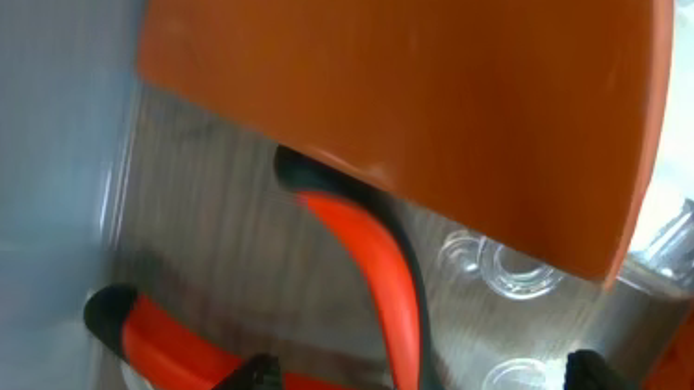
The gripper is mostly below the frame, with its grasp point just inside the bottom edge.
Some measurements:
The arm's lateral step to align the jaws with the pliers is 5.9 cm left.
Moving straight along its axis, the tool tip reaches the level of the pliers after 3.5 cm.
